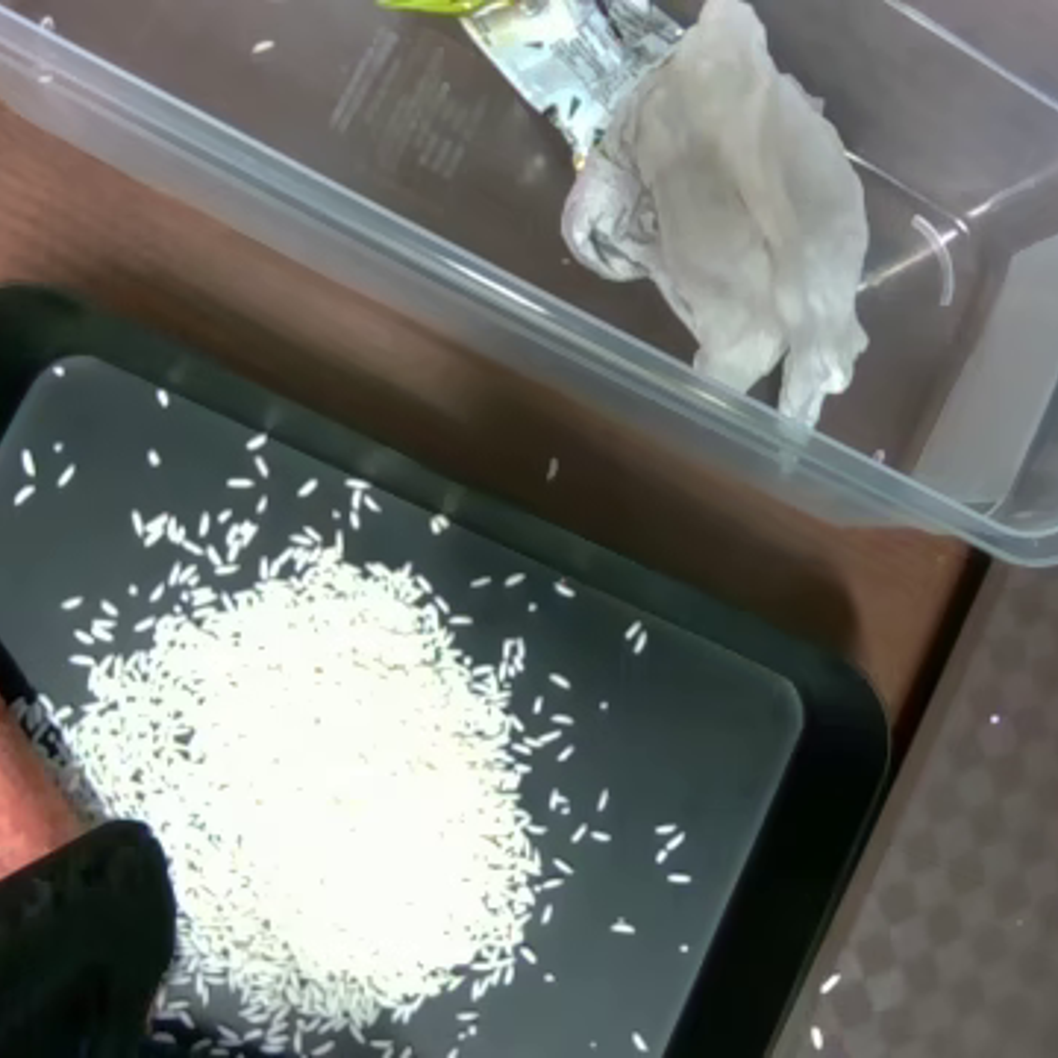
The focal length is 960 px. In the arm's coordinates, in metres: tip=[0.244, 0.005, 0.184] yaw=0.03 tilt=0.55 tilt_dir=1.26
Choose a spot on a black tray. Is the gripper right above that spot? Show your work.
Black tray: pixel (736, 745)
Going straight down, the gripper lands at: (482, 678)
Gap right in the picture ≈ 0.079 m
Gap up in the picture ≈ -0.022 m
Picture right, in the arm's axes = (cos(yaw), sin(yaw)) = (cos(0.03), sin(0.03)) = (1.000, 0.030)
Picture up, in the arm's axes = (-sin(yaw), cos(yaw)) = (-0.030, 1.000)
Move = gap right × picture right + gap up × picture up = 0.079 × (1.000, 0.030) + (-0.022) × (-0.030, 1.000) = (0.080, -0.020) m
Target = tip + move = (0.244, 0.005) + (0.080, -0.020) = (0.324, -0.015) m
Length of the move = √(0.080² + (-0.020)²) = 0.082 m
Lined up (within 0.02 m)? 0.082 ≥ 0.02, so no
